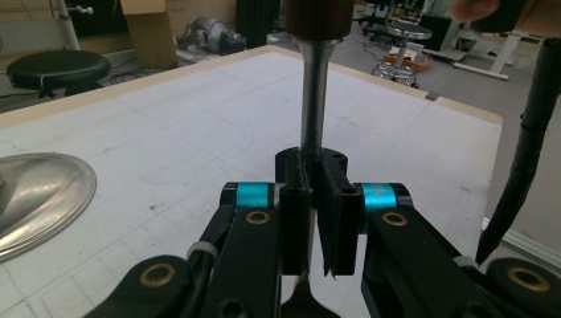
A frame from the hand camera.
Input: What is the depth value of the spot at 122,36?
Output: 236.8 centimetres
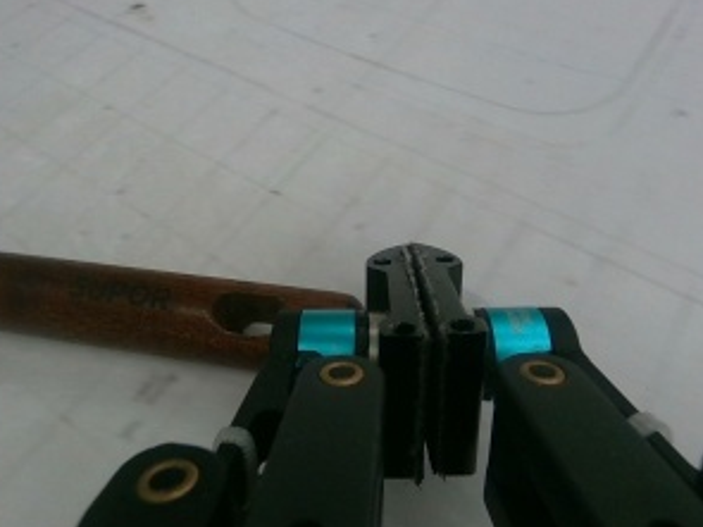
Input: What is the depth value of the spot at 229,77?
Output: 16.3 centimetres
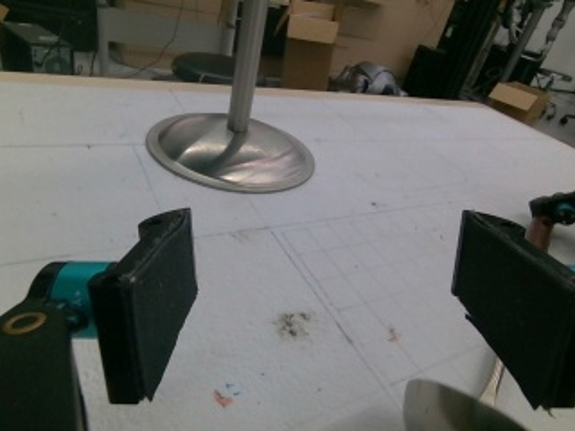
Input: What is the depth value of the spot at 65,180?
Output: 26.0 centimetres
